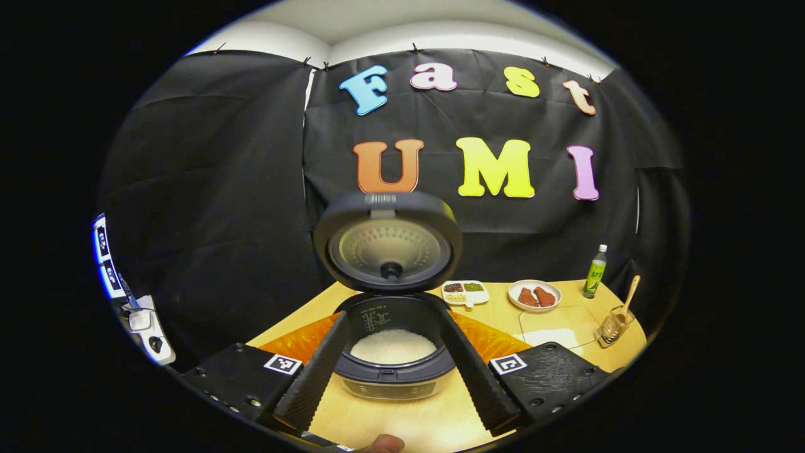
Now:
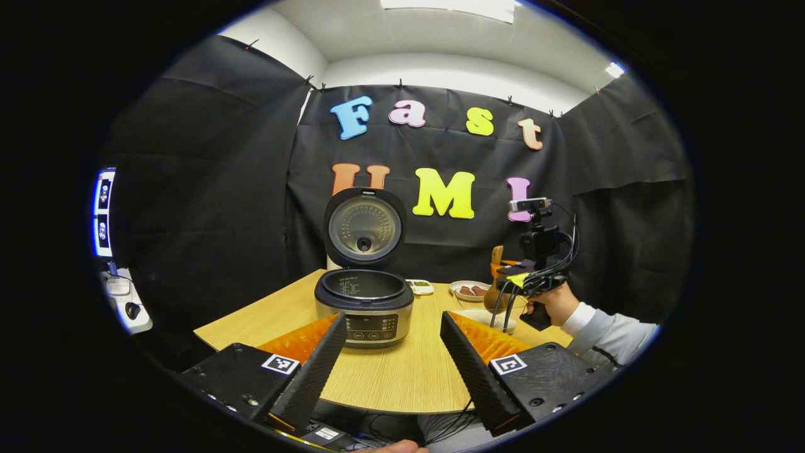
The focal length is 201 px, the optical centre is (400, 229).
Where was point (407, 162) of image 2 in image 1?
[444, 131]
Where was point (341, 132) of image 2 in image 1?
[357, 107]
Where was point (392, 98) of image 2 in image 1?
[409, 63]
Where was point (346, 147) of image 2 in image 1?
[367, 123]
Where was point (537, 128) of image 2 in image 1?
[584, 91]
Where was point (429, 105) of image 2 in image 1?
[456, 66]
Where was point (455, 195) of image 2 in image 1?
[509, 169]
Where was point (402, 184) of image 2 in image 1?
[442, 159]
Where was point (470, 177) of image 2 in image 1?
[525, 146]
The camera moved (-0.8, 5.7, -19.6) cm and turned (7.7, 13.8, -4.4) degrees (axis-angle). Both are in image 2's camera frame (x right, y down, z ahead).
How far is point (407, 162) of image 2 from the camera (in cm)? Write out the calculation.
Match in image 1: (444, 131)
Lens distortion: too large to triangulate
Depth ≈ 100.8 cm
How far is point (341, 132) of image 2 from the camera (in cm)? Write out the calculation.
Match in image 1: (357, 107)
Lens distortion: too large to triangulate
Depth ≈ 99.0 cm
